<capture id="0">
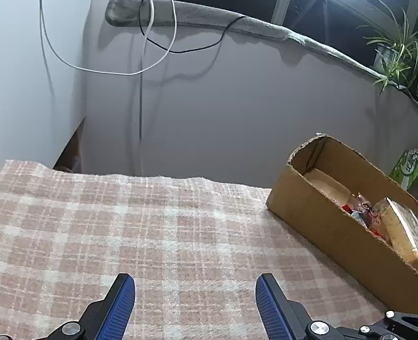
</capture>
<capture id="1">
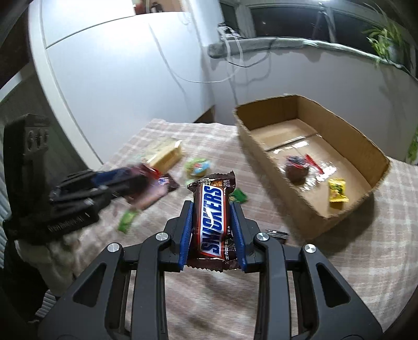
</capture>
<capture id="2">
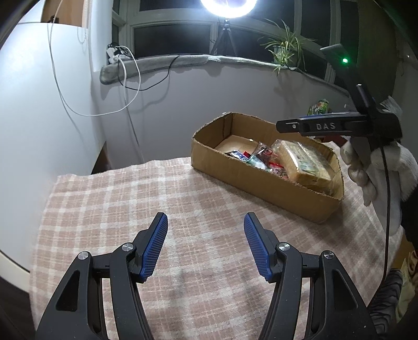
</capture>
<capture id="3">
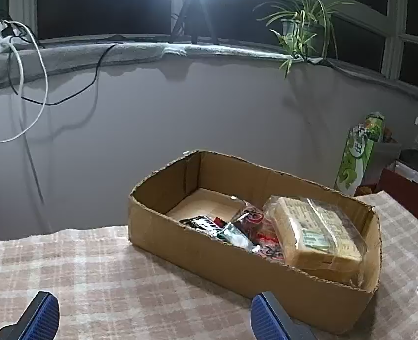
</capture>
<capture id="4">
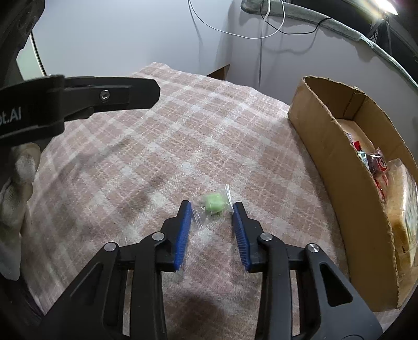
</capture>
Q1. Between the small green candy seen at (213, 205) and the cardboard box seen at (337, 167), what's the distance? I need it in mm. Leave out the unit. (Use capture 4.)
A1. 111

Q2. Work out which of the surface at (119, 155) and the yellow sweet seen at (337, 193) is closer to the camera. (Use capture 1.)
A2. yellow sweet seen at (337, 193)

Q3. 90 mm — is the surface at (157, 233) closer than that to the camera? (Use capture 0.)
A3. no

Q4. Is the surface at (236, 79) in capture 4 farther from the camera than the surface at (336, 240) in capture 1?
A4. yes

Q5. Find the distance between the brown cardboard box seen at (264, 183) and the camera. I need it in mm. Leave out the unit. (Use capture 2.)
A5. 213

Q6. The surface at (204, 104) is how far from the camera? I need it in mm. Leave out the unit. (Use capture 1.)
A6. 745

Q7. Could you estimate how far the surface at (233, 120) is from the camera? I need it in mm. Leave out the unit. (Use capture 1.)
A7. 822

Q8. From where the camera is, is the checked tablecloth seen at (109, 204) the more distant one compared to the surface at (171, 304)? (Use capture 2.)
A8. yes

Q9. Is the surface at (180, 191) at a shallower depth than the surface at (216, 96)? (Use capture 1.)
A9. yes

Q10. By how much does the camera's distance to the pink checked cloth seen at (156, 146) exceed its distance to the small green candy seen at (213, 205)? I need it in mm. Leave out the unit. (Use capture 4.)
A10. 46

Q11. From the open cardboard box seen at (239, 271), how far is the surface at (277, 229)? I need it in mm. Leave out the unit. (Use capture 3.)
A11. 84

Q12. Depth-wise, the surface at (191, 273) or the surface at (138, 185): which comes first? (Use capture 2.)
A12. surface at (191, 273)

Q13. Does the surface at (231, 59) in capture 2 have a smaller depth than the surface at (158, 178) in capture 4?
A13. no

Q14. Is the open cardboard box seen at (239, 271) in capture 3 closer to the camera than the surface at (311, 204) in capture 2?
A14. no

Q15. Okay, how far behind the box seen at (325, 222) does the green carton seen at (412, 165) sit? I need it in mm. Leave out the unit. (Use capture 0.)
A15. 525

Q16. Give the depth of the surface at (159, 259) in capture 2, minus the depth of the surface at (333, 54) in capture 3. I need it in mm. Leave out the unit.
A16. -1523

